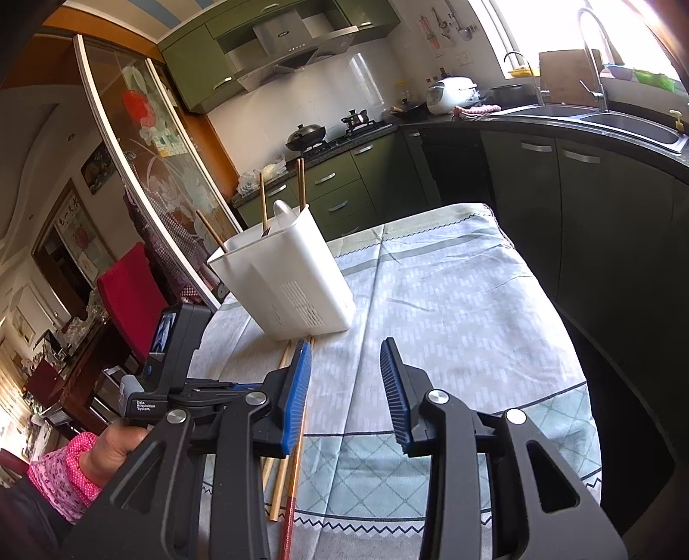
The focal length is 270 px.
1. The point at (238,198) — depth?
67.8 in
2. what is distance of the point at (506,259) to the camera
11.8 in
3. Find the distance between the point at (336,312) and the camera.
12.6 in
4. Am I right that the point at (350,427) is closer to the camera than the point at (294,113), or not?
yep
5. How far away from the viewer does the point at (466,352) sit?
9.3 in
